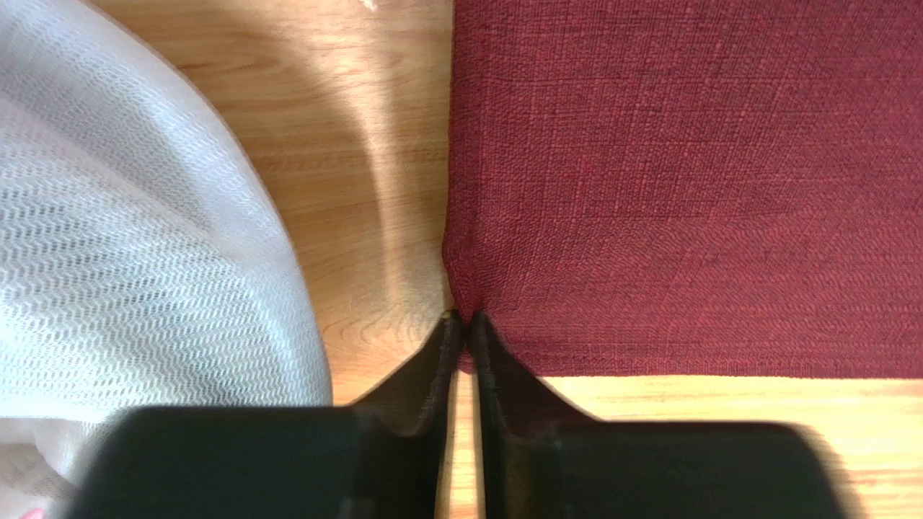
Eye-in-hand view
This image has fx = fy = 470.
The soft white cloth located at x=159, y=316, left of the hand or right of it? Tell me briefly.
Relative to my fingers, the soft white cloth located at x=159, y=316 is on my left.
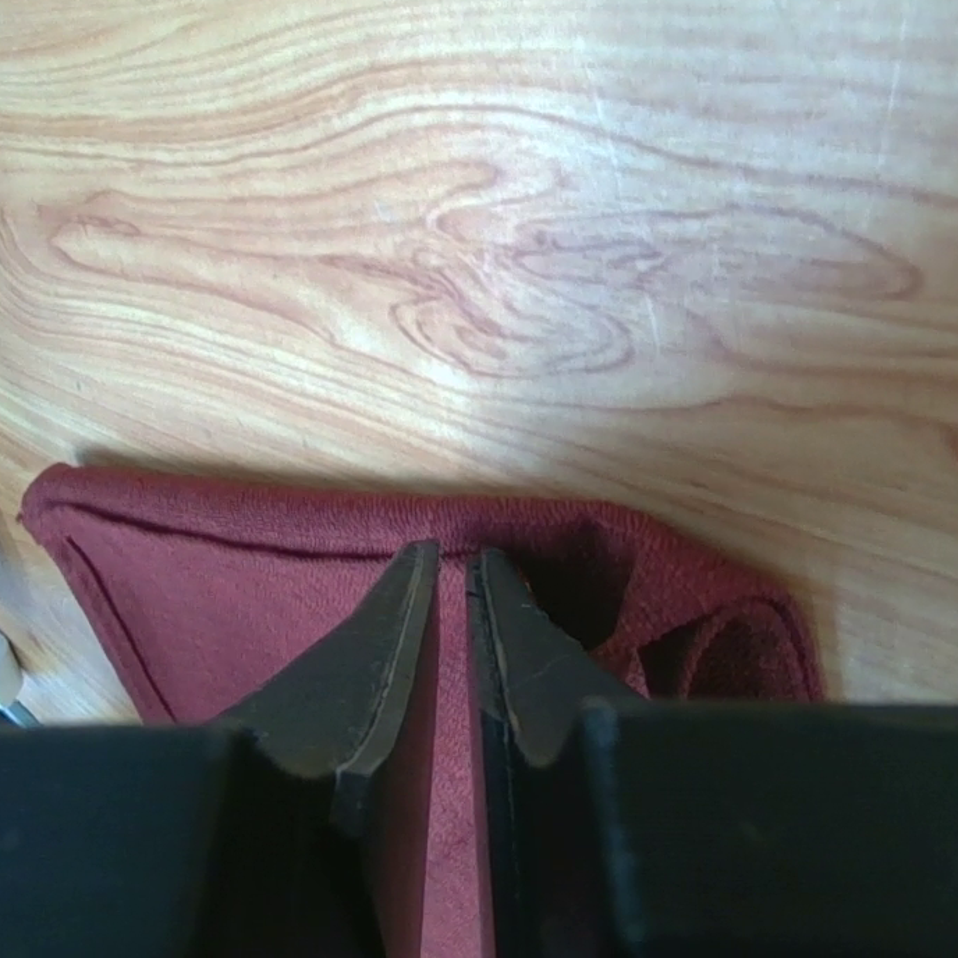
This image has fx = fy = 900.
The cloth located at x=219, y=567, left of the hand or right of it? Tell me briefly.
Relative to my fingers, the cloth located at x=219, y=567 is on my left.
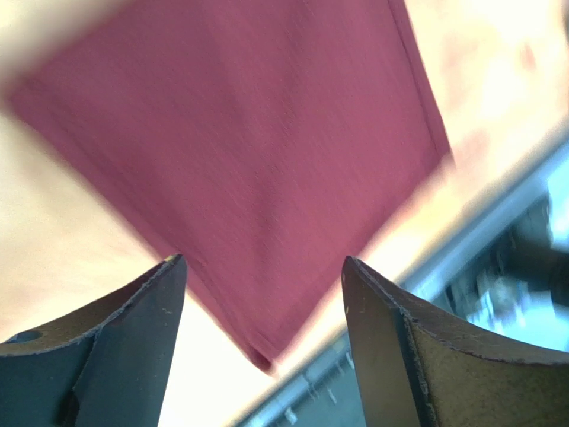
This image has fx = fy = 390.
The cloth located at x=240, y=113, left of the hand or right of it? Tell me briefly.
Relative to my fingers, the cloth located at x=240, y=113 is on my left.
